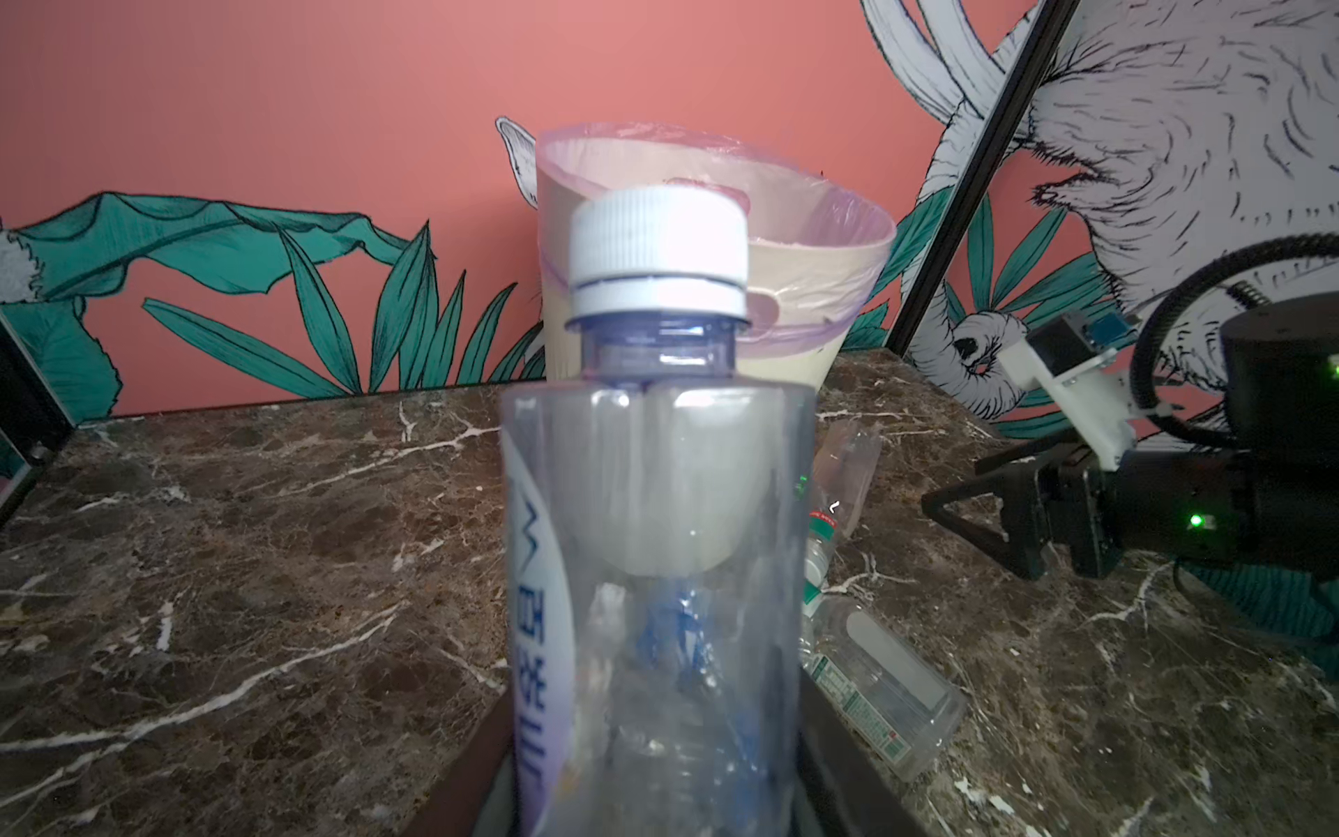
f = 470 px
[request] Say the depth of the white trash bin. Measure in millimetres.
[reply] 254
